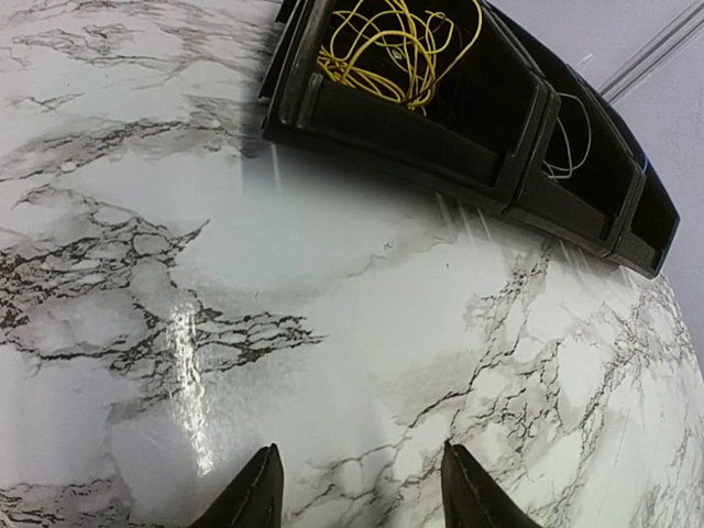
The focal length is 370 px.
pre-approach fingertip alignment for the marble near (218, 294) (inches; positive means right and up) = (-1.9, 1.3)
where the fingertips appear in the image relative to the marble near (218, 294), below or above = below
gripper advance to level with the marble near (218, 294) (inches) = 1.6
